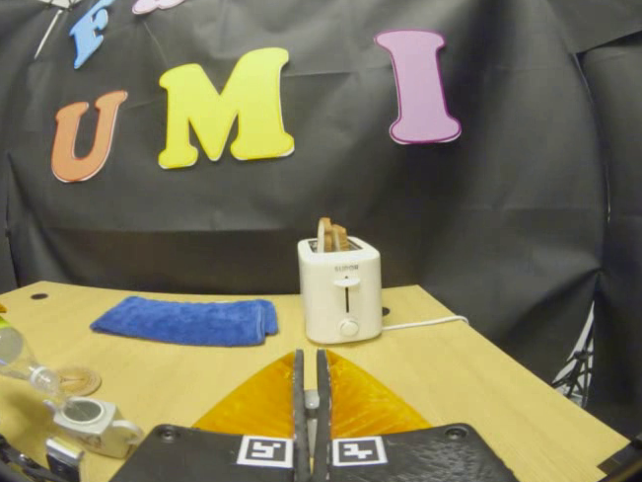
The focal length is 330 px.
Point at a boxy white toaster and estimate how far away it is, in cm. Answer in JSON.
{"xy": [338, 275], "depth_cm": 49.1}
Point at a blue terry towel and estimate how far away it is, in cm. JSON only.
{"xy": [189, 324], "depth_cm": 57.8}
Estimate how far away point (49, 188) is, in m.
0.84
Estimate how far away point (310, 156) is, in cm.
71.1
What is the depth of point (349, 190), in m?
0.71
